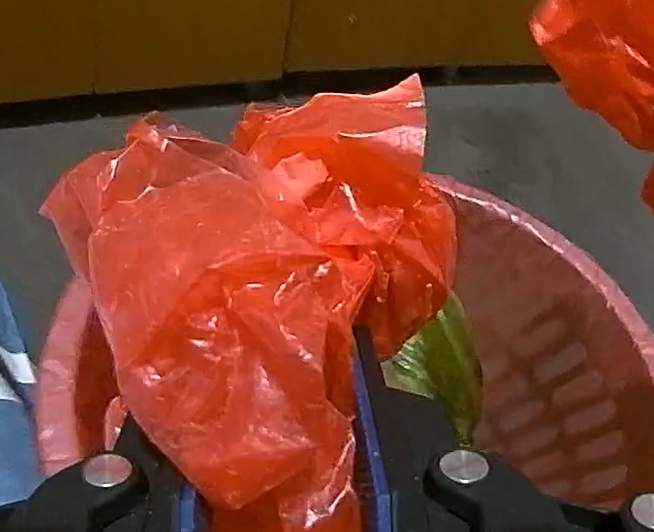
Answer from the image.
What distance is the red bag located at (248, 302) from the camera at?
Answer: 9.1 cm
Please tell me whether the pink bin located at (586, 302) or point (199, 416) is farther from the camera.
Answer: the pink bin located at (586, 302)
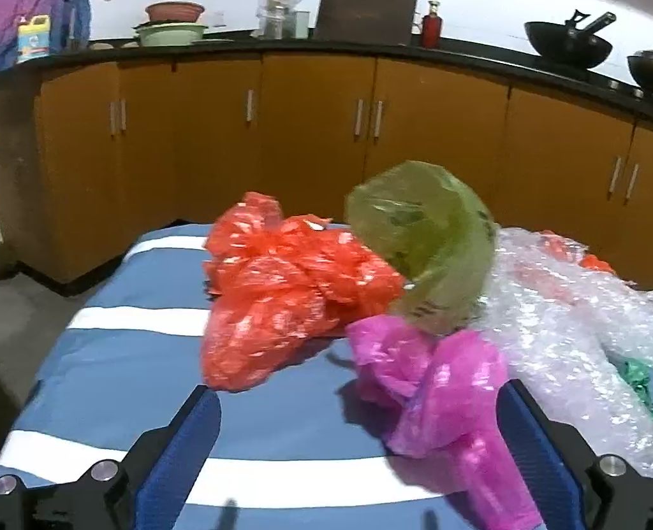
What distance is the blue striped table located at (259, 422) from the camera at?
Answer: 20.7 cm
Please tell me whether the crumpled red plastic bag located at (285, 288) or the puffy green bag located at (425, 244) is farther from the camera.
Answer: the crumpled red plastic bag
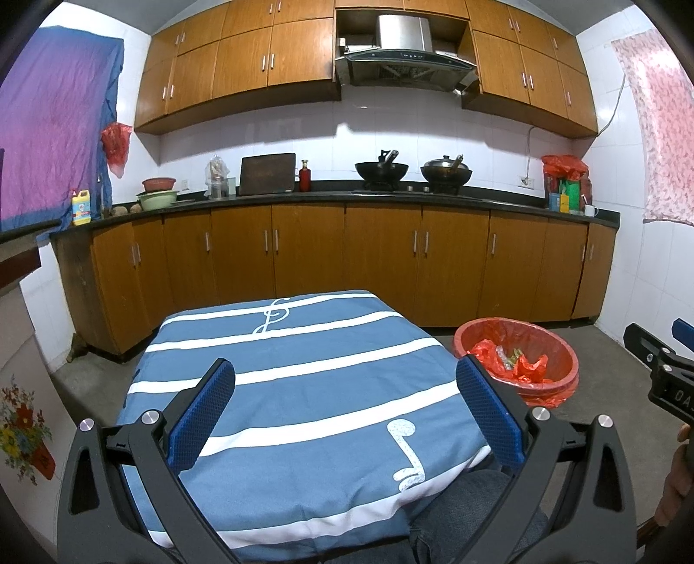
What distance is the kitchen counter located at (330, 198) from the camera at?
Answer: 126.0 cm
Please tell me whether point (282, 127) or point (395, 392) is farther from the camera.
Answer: point (282, 127)
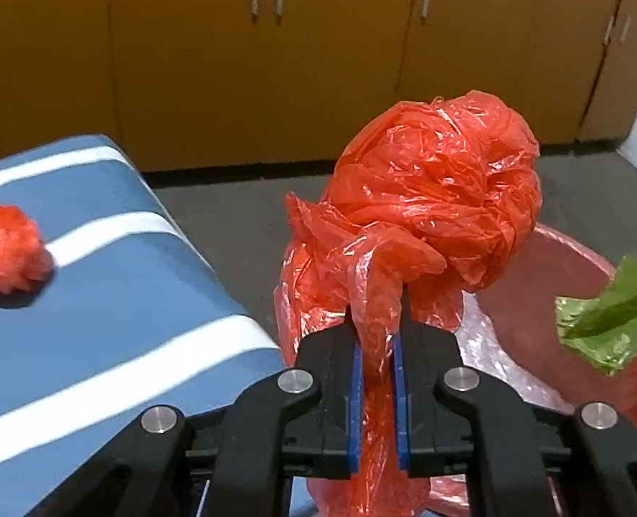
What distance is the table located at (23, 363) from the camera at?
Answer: 23.2 cm
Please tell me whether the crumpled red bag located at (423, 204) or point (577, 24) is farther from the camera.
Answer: point (577, 24)
